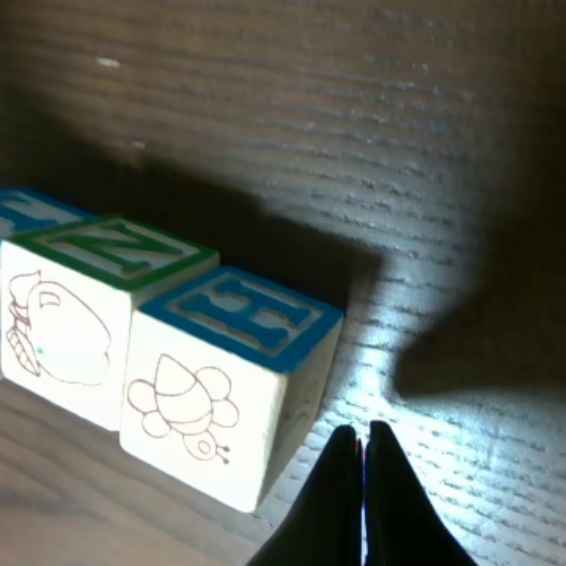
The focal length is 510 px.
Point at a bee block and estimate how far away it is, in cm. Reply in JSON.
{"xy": [235, 338], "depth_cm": 8.6}
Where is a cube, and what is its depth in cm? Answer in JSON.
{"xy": [91, 266], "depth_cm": 9.1}
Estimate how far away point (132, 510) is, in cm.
14.4
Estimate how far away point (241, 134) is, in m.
0.10
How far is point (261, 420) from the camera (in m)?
0.08
